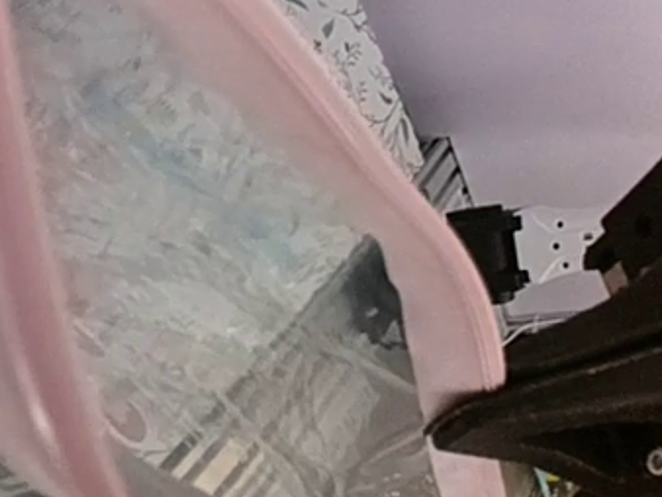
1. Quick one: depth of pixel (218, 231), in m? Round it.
I'd say 0.48 m.
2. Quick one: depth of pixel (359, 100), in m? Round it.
I'd say 0.67 m.
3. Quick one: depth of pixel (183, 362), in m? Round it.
I'd say 0.44 m.
